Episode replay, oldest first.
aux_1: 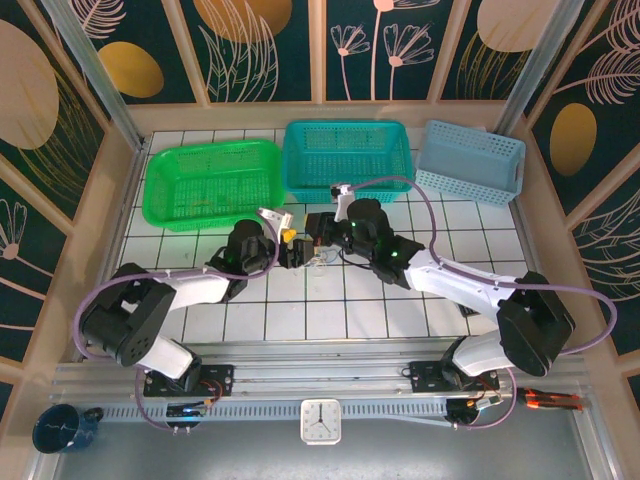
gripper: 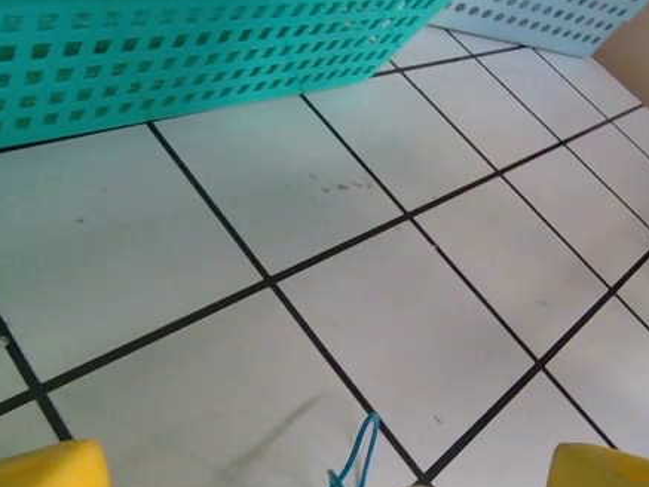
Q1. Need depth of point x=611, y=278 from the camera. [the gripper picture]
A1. 36.3 cm.

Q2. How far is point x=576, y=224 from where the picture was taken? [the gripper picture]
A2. 38.3 cm.

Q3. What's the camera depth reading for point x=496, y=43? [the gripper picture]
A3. 51.1 cm.

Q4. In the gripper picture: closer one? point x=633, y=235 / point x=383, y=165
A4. Point x=383, y=165.

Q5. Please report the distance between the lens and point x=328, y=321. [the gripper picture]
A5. 24.9 cm.

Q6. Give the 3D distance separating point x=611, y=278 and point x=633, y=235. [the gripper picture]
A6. 6.5 cm.

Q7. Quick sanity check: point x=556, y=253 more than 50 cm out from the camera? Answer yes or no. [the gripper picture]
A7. No.

